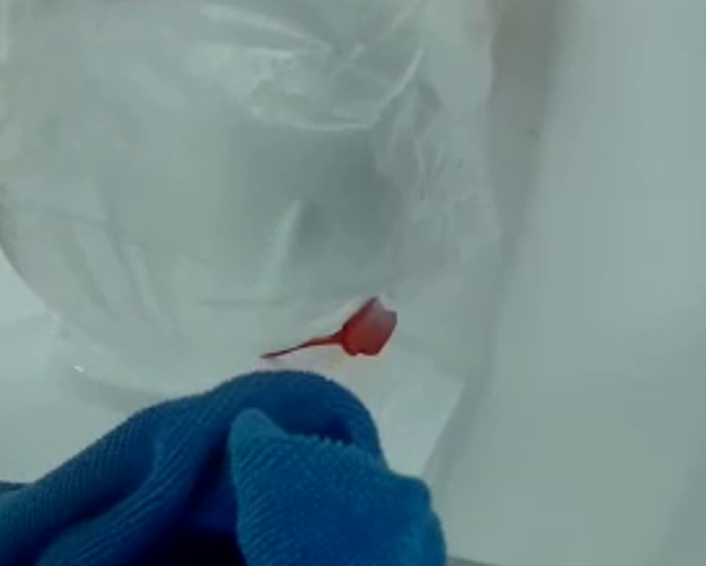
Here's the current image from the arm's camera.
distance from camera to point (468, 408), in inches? about 11.1in
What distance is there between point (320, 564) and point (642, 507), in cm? about 30.4cm
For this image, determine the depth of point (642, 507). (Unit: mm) about 227mm
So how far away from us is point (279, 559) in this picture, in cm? about 6.0cm
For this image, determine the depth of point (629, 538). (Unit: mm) about 232mm
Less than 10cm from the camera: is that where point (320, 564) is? yes
